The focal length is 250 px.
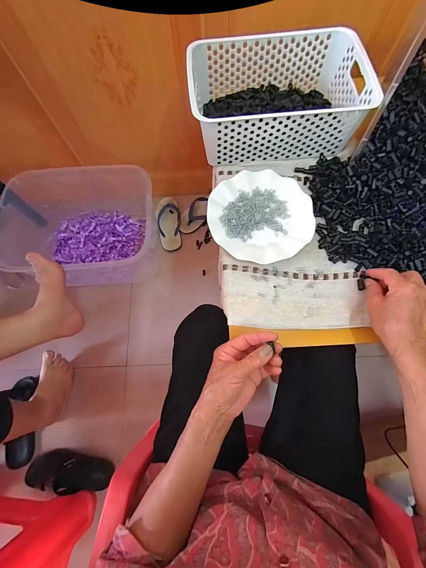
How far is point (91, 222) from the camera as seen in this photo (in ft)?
3.246

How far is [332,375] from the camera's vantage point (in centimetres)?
42.6

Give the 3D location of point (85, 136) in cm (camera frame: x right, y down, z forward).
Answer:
(-38.6, -44.7, 77.3)

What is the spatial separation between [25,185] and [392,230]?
1.042 m

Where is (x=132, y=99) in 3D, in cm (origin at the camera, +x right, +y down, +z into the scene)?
(-21.6, -49.4, 68.2)

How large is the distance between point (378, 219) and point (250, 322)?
0.296 meters

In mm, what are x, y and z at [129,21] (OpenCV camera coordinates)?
(-180, -568, 551)

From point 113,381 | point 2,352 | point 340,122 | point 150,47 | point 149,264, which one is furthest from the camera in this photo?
point 149,264

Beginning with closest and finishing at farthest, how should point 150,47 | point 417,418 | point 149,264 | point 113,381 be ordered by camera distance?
point 417,418
point 150,47
point 113,381
point 149,264

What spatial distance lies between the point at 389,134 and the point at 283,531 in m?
0.577

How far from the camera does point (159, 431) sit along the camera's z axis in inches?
18.24

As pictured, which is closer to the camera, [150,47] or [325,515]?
[325,515]

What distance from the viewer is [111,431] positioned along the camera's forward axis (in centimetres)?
82.9

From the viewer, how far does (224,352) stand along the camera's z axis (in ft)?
1.183

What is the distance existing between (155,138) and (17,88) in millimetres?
370

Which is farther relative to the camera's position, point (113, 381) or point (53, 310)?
point (113, 381)

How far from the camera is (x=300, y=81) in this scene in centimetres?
53.4

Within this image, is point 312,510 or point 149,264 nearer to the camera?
point 312,510

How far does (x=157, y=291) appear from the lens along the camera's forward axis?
97.6 centimetres

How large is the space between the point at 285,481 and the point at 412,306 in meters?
0.313

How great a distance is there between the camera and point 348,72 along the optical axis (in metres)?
0.476

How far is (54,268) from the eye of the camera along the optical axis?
60.6cm

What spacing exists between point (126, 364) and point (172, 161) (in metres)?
0.714
